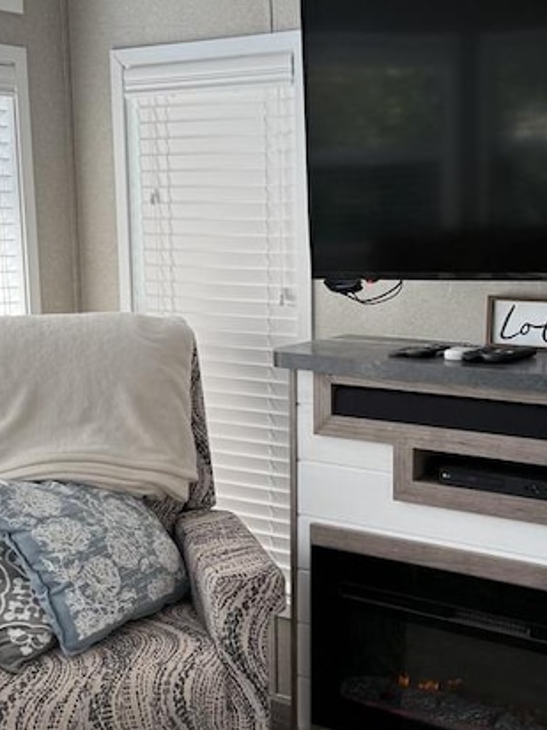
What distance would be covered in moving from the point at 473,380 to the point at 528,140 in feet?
1.80

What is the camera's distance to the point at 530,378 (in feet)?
7.33

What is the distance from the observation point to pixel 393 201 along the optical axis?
2.59 metres

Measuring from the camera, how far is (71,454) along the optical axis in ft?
8.94

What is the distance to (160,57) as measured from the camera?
3.24 m

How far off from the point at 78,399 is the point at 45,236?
0.87 metres

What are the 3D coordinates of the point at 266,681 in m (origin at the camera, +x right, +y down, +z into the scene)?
(-0.01, 0.68, 2.35)

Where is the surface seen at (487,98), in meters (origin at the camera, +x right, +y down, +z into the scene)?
(0.48, -0.60, 2.42)

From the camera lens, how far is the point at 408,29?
2.49 m

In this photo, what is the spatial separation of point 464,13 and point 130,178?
1343 millimetres

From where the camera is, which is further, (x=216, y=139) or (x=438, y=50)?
(x=216, y=139)

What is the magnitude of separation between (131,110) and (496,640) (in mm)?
1925

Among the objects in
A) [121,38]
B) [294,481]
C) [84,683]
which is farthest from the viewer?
[121,38]

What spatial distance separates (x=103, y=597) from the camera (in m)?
2.36

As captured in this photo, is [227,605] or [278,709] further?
[278,709]

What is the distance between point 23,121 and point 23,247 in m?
0.38

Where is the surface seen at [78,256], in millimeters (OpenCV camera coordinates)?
(-632, -355, 3598)

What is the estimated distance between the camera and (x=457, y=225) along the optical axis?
251 centimetres

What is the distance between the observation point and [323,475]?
8.70 feet

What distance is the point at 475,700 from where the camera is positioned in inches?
99.9

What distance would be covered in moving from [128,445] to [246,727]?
2.59ft

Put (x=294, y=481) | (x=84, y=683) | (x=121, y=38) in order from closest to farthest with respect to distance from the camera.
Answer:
(x=84, y=683) < (x=294, y=481) < (x=121, y=38)

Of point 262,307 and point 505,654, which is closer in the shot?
point 505,654
